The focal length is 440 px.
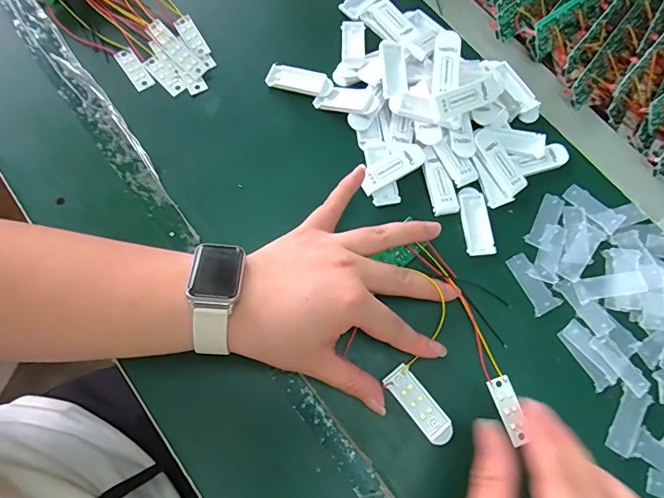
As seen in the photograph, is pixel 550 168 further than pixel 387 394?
Yes

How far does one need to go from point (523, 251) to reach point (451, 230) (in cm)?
5.8

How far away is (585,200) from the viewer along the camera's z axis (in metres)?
0.360

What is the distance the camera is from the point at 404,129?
0.362 m

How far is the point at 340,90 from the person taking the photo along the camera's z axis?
379 millimetres

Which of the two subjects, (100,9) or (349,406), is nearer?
(349,406)

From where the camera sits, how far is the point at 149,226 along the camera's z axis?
1.132ft

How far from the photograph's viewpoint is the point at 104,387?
1.449 feet

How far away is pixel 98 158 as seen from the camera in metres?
0.359

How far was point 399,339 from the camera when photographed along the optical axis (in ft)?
0.999

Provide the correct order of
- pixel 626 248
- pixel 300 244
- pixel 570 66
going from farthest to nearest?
pixel 570 66
pixel 626 248
pixel 300 244

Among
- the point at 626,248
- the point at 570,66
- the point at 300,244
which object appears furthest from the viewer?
the point at 570,66

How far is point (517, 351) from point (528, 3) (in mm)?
311

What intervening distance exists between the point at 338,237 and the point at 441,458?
16.6 centimetres

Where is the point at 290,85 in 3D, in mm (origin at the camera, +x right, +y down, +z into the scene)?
(-36, -142, 382)

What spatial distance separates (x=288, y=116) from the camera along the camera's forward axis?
15.00 inches

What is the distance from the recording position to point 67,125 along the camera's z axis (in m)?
0.368

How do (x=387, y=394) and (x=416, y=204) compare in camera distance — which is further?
(x=416, y=204)

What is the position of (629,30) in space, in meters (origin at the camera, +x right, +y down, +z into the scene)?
(0.272, -0.200, 0.401)

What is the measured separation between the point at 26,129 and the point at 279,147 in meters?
0.213

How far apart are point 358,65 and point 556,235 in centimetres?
21.8

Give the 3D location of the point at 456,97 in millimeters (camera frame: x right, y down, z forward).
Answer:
(96, -117, 339)

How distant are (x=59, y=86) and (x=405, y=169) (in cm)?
30.1
